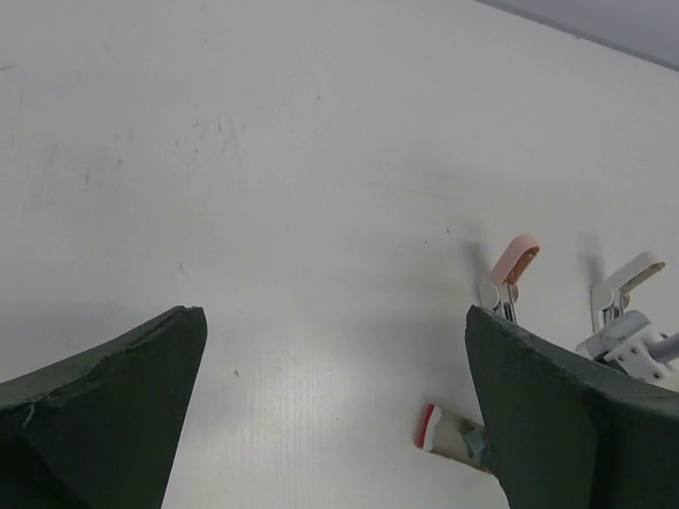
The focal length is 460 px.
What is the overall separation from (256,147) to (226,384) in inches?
7.78

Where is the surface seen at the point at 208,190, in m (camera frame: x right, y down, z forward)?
(-0.106, -0.052, 0.367)

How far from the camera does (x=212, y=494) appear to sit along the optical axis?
1.039 feet

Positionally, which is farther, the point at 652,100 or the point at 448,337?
the point at 652,100

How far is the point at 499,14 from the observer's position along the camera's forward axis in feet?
1.781

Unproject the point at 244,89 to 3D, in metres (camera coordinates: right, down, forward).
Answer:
(-0.084, -0.146, 0.400)

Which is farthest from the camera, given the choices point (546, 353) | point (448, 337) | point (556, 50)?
point (556, 50)

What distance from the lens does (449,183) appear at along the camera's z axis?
0.456 metres

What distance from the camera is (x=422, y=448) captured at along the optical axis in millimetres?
380

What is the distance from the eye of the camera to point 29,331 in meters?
0.300

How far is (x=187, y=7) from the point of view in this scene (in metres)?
0.400

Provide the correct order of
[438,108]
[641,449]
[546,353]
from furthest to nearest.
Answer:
[438,108] → [546,353] → [641,449]

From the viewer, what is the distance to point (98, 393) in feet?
0.281

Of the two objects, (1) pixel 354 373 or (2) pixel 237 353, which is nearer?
(2) pixel 237 353

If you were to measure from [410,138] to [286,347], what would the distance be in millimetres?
238

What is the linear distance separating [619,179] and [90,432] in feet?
2.024

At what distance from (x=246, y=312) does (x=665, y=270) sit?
1.634 feet

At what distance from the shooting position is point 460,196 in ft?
1.502

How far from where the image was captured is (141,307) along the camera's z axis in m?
0.329

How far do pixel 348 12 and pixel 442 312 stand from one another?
1.038 feet

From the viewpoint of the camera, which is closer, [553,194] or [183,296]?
[183,296]

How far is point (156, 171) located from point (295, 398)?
20.9 cm

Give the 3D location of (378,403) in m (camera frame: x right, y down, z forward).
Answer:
(0.033, 0.124, 0.377)
